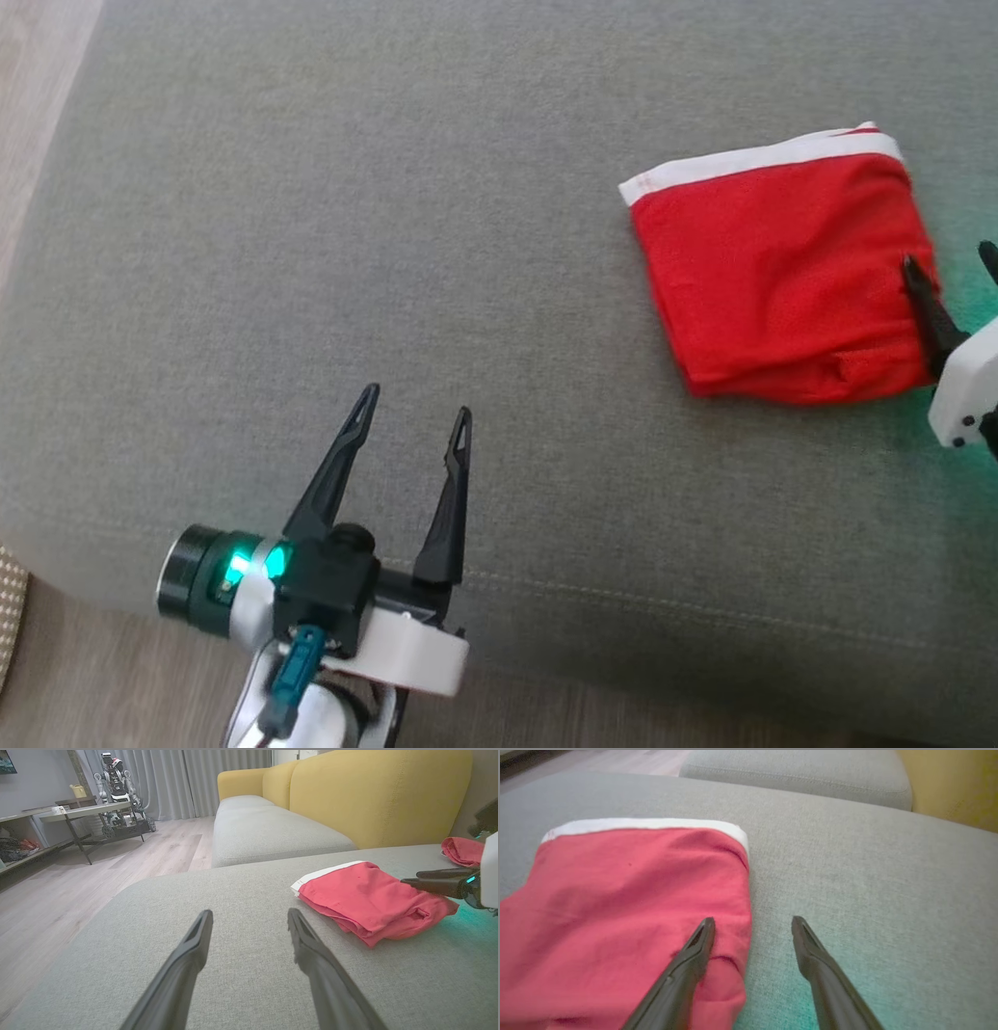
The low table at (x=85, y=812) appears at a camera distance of 1.63 m.
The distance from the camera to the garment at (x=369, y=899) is 0.26 m.
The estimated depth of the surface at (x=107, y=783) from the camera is 2.25 m.
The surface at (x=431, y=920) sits 0.22 m from the camera.
